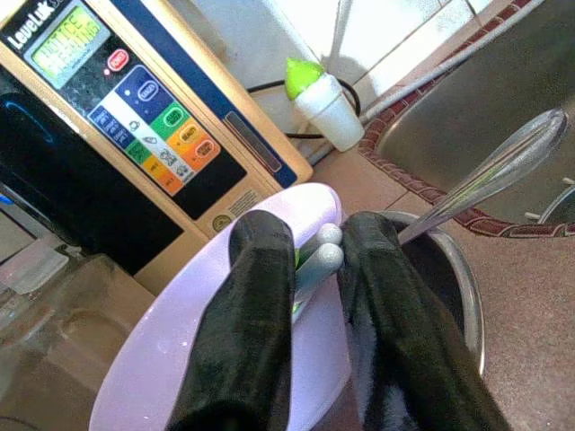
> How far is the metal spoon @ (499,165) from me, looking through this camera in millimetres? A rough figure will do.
121 millimetres.
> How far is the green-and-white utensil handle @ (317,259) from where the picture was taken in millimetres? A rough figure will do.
95 millimetres.
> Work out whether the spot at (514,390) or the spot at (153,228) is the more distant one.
The spot at (153,228).
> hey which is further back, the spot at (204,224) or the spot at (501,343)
The spot at (204,224).
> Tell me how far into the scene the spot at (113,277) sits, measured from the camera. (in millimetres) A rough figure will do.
299 millimetres.
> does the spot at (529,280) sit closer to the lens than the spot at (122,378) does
Yes.
